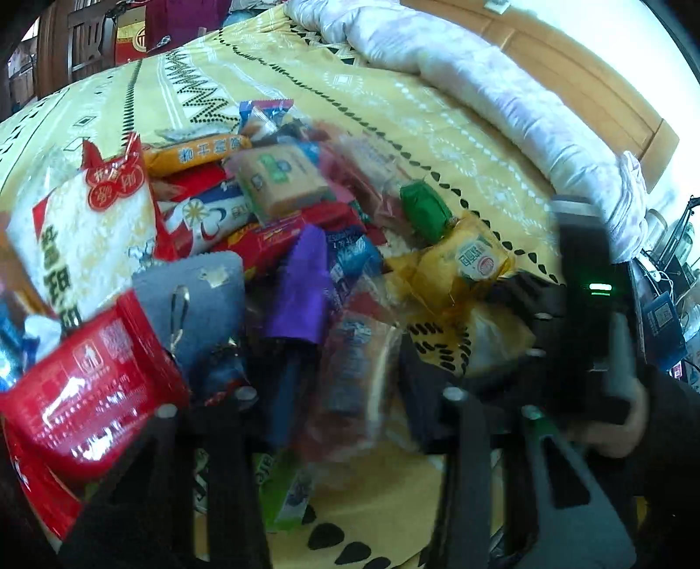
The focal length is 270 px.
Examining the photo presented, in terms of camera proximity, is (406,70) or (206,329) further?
(406,70)

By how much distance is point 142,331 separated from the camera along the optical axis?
0.268 feet

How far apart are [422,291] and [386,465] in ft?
0.349

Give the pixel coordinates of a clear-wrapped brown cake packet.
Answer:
[355, 350]

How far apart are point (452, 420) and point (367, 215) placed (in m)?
0.143

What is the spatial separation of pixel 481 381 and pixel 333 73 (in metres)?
0.613

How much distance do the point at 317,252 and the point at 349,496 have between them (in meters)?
0.121

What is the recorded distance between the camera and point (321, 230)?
0.130 meters

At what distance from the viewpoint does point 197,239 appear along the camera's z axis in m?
0.118

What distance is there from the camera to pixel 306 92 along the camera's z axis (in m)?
0.397

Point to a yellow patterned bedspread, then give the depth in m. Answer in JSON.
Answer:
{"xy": [438, 131], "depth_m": 0.395}

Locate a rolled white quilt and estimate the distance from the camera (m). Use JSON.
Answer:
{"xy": [503, 101], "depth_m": 0.351}

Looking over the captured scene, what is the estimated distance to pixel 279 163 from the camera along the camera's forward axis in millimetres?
133

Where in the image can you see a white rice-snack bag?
[83, 237]

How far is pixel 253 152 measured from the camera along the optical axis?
0.420 ft

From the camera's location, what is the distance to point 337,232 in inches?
5.46

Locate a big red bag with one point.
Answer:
(88, 394)

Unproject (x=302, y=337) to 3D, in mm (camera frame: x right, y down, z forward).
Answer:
(-15, 21, 93)

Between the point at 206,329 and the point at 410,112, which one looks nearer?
the point at 206,329

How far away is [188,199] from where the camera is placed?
12.1 centimetres

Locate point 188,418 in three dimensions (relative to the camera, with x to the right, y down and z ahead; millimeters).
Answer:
(-50, 45, 67)

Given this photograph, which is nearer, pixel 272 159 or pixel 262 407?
pixel 262 407
